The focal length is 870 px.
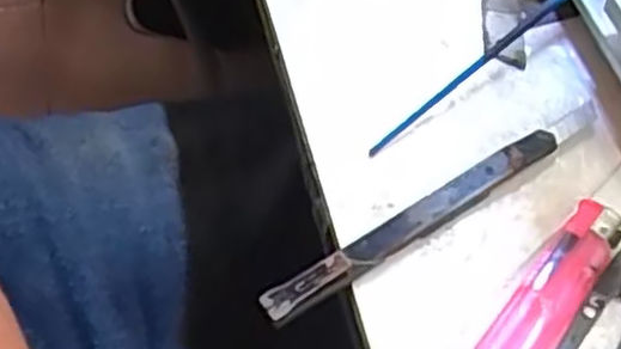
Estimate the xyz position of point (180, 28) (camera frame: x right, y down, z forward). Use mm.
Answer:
(-184, -208, 1227)

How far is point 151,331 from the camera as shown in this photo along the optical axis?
0.44m

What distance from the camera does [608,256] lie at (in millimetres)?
302

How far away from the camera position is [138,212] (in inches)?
18.10

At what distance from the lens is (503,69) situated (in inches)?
14.23

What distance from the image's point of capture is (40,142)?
0.47m

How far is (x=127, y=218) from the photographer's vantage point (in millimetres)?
457

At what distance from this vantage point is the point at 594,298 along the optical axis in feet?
0.96

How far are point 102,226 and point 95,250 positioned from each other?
13 millimetres

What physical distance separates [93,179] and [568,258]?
0.859 ft

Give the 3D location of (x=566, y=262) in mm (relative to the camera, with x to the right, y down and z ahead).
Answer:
(87, 30, 295)

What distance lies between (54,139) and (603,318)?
0.30 meters

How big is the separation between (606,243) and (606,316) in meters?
0.03

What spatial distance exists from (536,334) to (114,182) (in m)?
0.26

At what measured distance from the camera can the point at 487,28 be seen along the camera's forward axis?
380 mm

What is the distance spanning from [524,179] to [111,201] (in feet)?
0.74

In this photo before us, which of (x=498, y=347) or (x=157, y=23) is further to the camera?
(x=157, y=23)

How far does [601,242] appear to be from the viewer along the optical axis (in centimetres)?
30.2

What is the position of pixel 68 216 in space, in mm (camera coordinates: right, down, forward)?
(-120, 20, 448)
